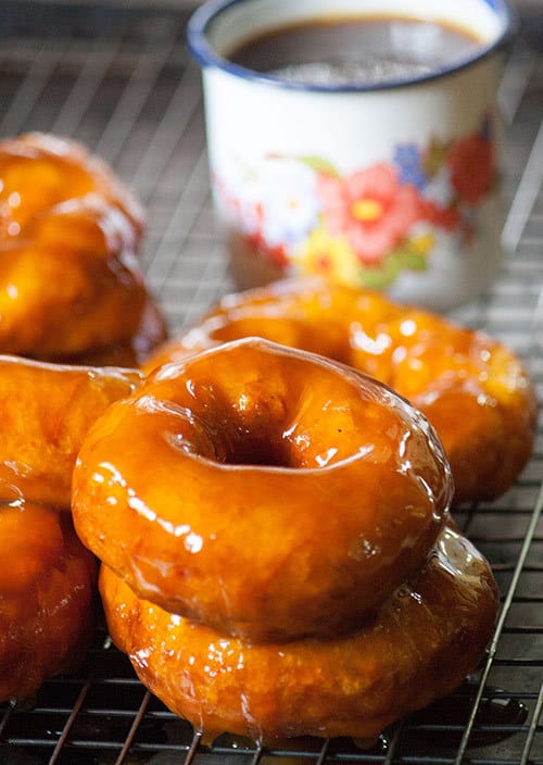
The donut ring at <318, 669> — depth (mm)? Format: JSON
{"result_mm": 445}
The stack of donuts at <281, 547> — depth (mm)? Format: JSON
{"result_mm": 425}
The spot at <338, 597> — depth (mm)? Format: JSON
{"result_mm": 429}
